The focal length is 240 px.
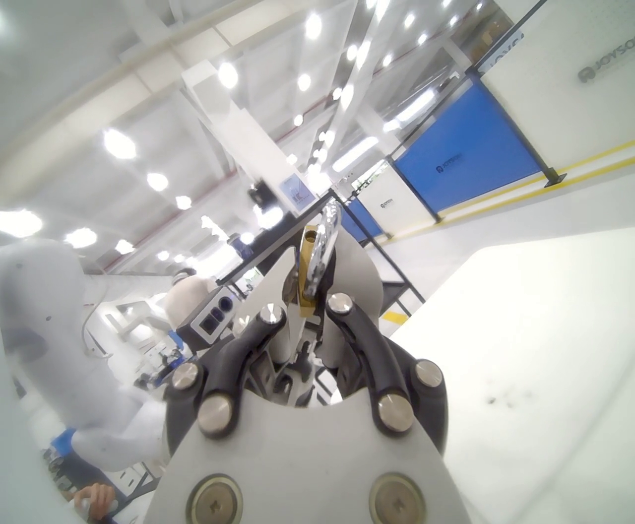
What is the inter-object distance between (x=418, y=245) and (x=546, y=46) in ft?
7.074

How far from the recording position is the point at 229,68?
368.5cm

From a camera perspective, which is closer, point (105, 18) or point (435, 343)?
point (435, 343)

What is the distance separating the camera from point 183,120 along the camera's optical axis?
4.052 m

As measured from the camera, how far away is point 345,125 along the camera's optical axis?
6.709 meters

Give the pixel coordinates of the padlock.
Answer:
[303, 282]

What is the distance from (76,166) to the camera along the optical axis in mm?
3376

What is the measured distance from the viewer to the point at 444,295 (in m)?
0.602

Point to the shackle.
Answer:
[329,229]

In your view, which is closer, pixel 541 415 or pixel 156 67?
pixel 541 415

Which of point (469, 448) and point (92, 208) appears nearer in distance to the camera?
point (469, 448)

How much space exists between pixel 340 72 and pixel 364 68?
2.059 ft

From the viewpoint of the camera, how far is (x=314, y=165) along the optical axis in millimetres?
7305

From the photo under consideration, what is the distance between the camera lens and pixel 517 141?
6.113 ft

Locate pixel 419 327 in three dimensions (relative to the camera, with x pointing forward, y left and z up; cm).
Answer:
(57.8, -26.7, -18.8)

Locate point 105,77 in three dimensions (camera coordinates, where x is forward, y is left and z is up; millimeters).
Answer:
(2888, 2664, 2256)

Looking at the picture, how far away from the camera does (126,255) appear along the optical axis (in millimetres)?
5784

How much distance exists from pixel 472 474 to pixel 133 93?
4.410m

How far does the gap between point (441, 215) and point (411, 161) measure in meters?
0.822
